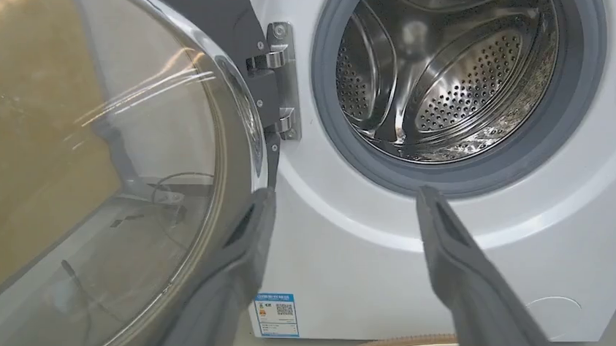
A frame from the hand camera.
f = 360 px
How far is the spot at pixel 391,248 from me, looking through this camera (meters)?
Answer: around 0.503 meters
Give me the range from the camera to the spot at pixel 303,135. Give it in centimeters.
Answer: around 46.4 centimeters
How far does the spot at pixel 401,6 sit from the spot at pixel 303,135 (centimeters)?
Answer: around 40.5 centimeters
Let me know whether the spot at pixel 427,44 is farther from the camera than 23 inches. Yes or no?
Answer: yes
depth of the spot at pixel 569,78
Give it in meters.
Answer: around 0.386 meters
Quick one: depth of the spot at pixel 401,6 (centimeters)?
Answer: around 68.6 centimeters
